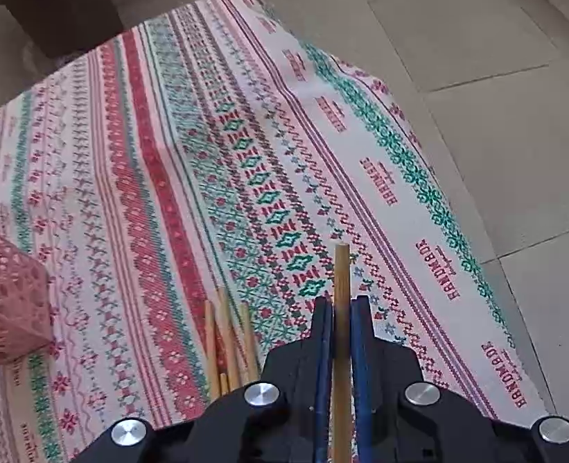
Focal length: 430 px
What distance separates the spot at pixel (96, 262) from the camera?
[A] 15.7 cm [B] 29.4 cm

[B]

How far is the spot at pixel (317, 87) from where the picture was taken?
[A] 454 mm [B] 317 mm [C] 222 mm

[B]

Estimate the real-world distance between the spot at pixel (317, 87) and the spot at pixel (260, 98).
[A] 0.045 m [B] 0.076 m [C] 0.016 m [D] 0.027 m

[A]

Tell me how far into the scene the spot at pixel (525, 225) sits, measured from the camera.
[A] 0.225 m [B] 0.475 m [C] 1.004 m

[B]

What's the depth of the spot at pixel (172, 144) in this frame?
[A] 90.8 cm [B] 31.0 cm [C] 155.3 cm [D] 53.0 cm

[B]

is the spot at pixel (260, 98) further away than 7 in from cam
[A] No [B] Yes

[B]

